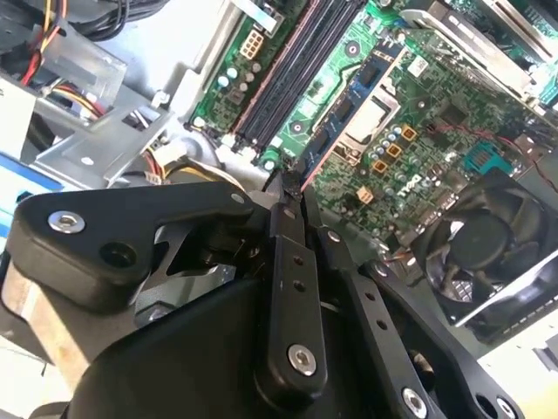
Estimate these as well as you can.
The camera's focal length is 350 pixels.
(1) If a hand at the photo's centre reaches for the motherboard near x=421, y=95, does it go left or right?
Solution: Right
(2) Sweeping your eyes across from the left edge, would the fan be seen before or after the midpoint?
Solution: After
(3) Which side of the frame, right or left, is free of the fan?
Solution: Left
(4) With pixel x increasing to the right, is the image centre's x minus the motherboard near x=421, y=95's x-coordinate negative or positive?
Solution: Negative
